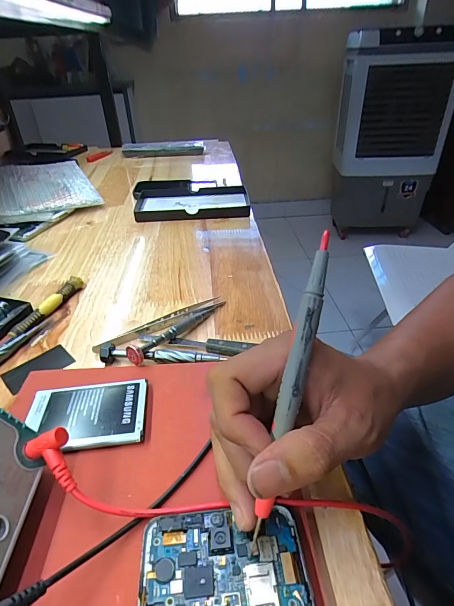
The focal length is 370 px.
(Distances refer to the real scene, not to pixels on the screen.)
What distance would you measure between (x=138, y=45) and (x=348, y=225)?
161.9 cm

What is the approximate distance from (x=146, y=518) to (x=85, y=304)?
0.801ft

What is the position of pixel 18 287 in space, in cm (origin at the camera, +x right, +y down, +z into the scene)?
(-23.4, -1.8, 41.4)

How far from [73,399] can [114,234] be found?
317 millimetres

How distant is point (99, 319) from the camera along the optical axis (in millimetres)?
361

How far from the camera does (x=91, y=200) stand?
59.9 cm

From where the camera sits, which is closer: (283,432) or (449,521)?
(283,432)

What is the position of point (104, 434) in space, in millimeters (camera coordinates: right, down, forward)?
(-78, 84, 235)

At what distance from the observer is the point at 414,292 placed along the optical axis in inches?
46.51

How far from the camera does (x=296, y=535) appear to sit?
18.6 cm

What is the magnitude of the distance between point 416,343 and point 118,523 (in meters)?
0.225

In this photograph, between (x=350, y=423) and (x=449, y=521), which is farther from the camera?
(x=449, y=521)

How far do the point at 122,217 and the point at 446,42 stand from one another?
6.546 feet

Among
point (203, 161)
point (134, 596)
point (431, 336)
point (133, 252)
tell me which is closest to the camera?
point (134, 596)

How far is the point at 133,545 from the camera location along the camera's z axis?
0.185 m

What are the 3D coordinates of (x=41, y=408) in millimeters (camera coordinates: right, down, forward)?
(-128, 73, 253)

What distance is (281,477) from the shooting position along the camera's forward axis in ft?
0.516

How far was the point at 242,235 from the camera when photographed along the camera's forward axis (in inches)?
20.43

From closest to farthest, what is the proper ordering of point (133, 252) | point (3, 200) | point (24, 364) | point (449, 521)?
point (24, 364), point (449, 521), point (133, 252), point (3, 200)

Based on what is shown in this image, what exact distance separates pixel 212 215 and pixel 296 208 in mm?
2151

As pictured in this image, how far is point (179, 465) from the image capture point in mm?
222

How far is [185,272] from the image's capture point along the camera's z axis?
1.411 feet

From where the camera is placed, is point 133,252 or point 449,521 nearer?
point 449,521
